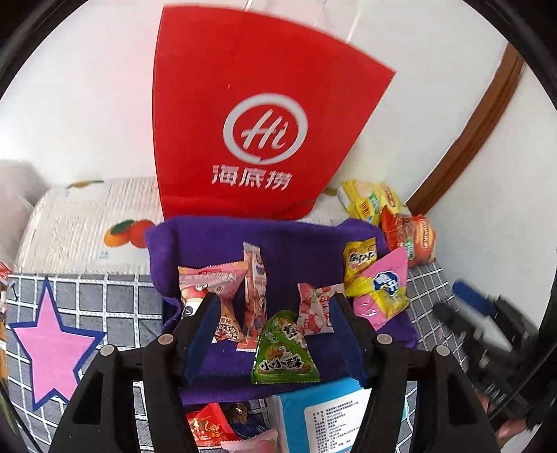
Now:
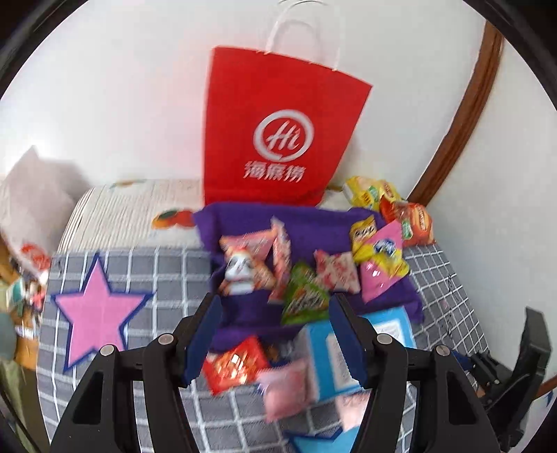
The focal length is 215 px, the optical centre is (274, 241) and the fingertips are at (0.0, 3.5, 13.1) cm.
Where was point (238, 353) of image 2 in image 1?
[199, 419]
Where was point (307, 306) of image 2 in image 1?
[284, 366]
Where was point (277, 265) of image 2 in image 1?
[249, 306]
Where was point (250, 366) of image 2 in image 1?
[213, 432]
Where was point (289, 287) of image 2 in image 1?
[261, 339]
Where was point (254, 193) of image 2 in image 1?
[224, 203]
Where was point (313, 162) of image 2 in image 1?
[303, 166]
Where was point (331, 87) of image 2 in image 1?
[338, 68]
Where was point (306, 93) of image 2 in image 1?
[302, 74]
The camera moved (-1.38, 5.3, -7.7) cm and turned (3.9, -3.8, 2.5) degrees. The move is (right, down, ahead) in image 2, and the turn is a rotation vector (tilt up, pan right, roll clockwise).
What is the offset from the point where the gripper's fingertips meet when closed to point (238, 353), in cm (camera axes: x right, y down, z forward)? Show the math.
In image 1: (199, 419)
Lens distortion: too large to triangulate
Estimated depth ≈ 20.4 cm
Right of the camera ≈ -3.9 cm
Down from the camera ≈ 11.8 cm
From the fingertips = (right, down, depth) - fingertips = (-3.9, 11.8, 20.4) - (0.0, 3.5, 13.1) = (-3.9, 8.3, 7.3) cm
If I closed now, would that point be between the fingertips? no
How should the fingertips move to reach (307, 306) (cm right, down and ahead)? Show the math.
In image 1: (284, 366)
Lens distortion: too large to triangulate
Estimated depth ≈ 24.7 cm
Right of the camera ≈ 3.9 cm
Down from the camera ≈ 7.7 cm
From the fingertips = (right, down, depth) - fingertips = (3.9, 7.7, 24.7) - (0.0, 3.5, 13.1) = (3.9, 4.2, 11.6) cm
If I closed now, would that point be between the fingertips? no
